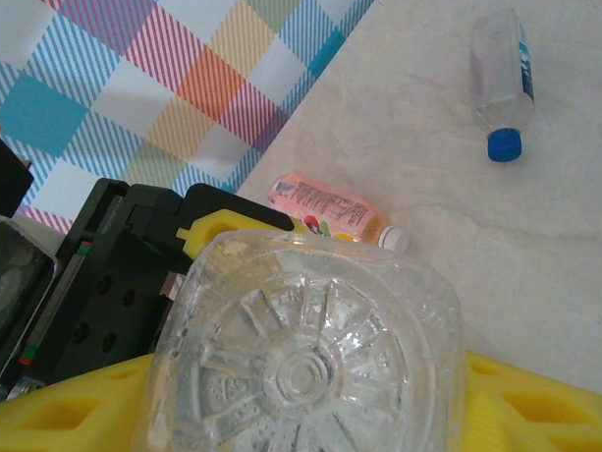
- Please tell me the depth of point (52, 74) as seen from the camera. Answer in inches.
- The camera is 19.5 in from point (52, 74).
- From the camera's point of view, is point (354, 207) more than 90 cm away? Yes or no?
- No
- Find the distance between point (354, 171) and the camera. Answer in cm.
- 53.5 cm or so.
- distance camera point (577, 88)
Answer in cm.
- Around 39.4 cm.
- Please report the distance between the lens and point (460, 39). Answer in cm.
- Maybe 50.1 cm.
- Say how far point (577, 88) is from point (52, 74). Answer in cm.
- I get 61.7 cm.
